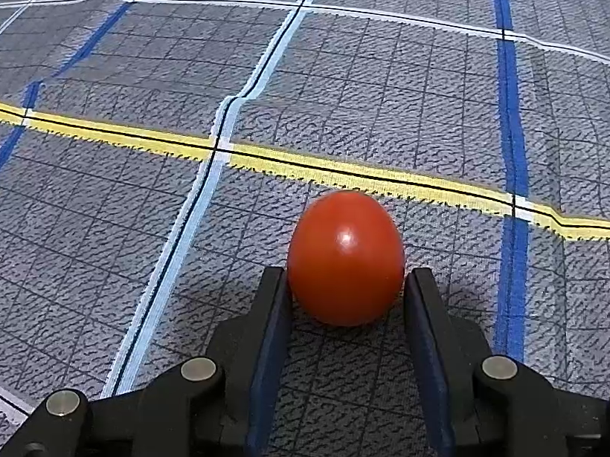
- the red-orange tomato at pixel <347, 259> span across: 2.9 centimetres
- the red-orange tomato at pixel <347, 259> distance to camera: 10.3 centimetres
